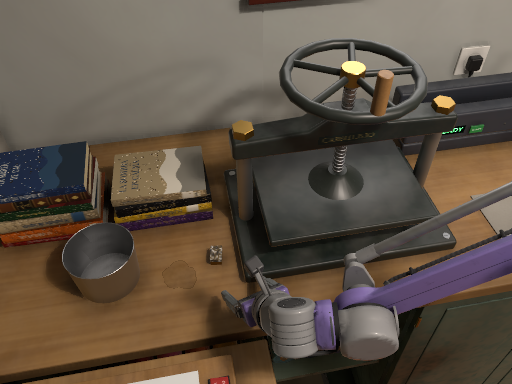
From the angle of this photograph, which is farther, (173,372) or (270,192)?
(270,192)

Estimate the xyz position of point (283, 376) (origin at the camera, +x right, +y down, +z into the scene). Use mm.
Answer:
(73, 489, 1235)

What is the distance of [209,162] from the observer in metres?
1.21

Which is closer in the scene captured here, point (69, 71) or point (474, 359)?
point (69, 71)

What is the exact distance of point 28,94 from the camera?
44.41 inches

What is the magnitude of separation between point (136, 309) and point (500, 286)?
73.4 cm

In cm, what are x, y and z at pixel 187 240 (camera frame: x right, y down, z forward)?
(-15.2, 10.8, 103.3)

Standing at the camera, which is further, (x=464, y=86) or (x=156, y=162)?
(x=464, y=86)

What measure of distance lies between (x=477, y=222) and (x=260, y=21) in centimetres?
68.5

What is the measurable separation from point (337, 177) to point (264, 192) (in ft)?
0.51

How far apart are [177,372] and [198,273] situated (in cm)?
23.5

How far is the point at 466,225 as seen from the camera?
105.4 centimetres

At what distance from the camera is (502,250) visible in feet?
1.80

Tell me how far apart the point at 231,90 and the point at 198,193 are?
0.35 m

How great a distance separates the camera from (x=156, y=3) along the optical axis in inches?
40.57

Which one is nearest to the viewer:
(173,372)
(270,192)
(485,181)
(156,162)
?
(173,372)

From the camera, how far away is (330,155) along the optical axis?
42.11 inches

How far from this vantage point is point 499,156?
3.982ft

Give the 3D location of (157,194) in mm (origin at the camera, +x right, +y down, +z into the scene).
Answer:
(-211, 5, 998)

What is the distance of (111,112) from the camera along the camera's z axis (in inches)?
47.52

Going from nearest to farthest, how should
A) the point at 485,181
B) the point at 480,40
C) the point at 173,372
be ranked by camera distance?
1. the point at 173,372
2. the point at 485,181
3. the point at 480,40

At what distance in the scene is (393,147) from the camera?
1.09m

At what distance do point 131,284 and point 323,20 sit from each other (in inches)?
29.83
